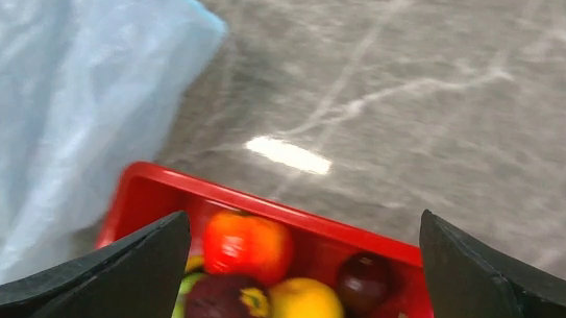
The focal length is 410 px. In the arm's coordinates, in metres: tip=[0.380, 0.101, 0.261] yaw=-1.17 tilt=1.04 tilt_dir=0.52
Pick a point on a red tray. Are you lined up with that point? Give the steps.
Red tray: at (320, 233)
Going straight down, the gripper lands at: (356, 229)
Offset right in the picture ~ -0.028 m
Offset up in the picture ~ -0.003 m
Picture right, in the arm's axes = (cos(yaw), sin(yaw)) = (cos(-1.17), sin(-1.17)) = (0.390, -0.921)
Picture up, in the arm's axes = (-sin(yaw), cos(yaw)) = (0.921, 0.390)
Move = offset right * picture right + offset up * picture up = -0.028 * (0.390, -0.921) + (-0.003) * (0.921, 0.390) = (-0.014, 0.025) m
Target = tip + move = (0.380, 0.101) + (-0.014, 0.025) = (0.366, 0.126) m
Distance to move = sqrt((-0.014)**2 + 0.025**2) = 0.029 m
Lined up (within 0.02 m)? 0.029 >= 0.02, so no
